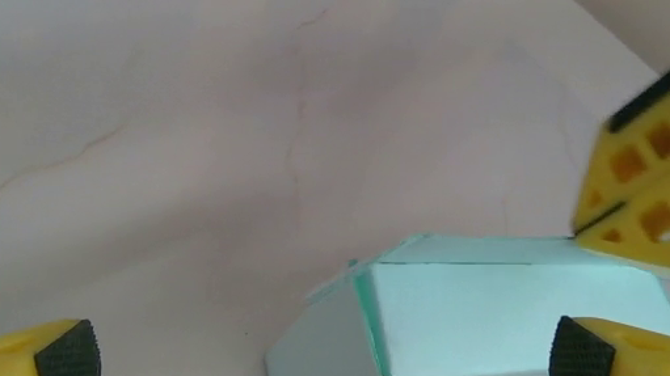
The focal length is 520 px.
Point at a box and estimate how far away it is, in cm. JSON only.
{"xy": [430, 337], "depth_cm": 16.8}
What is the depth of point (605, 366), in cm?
7.8
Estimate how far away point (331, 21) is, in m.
0.441
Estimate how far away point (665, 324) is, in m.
0.216
